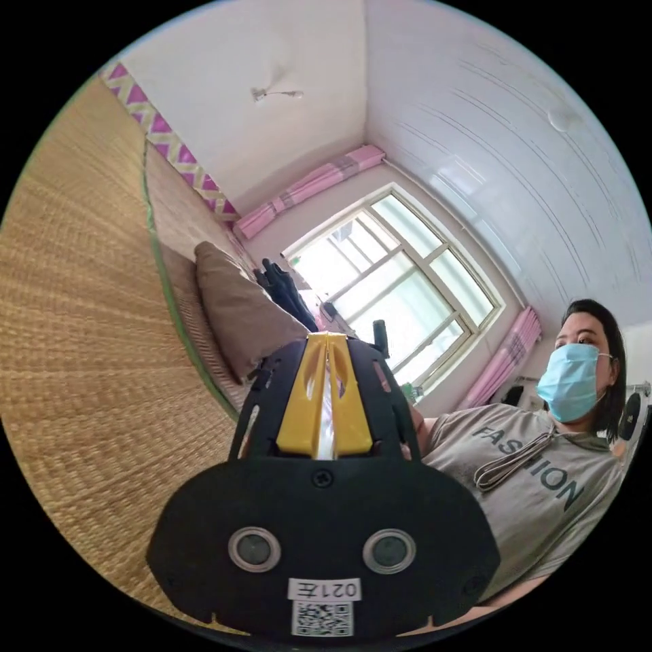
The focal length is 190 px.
What's the z-distance of the point at (x=341, y=229) from the camera in metres?
=> 2.83 meters
How distant is the point at (x=260, y=173) from the point at (x=223, y=297) in metres?
=> 2.85 meters
Find the distance between the point at (x=432, y=246) and the point at (x=475, y=322). [metres]
=> 1.41 meters
Range to the point at (x=260, y=173) in metres?
=> 2.11 meters
Estimate the real-world distance between the point at (x=393, y=267) and the point at (x=351, y=282). [metres]
=> 0.70 meters
